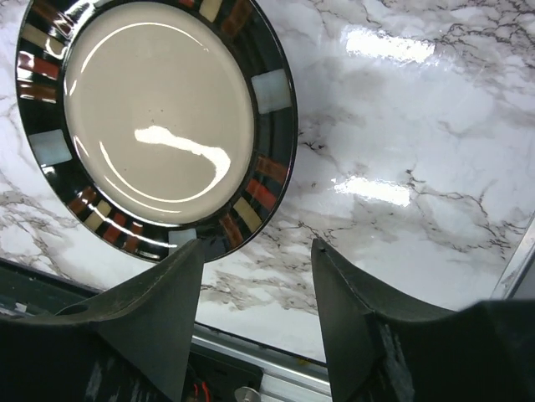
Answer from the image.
Operator: fingertips to the plate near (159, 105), forward component along the approach axis only?
Robot: about 13.2 centimeters
Operator: Does the extended centerline of the gripper come within 4 centimeters of the plate? Reply YES or NO.
Robot: NO
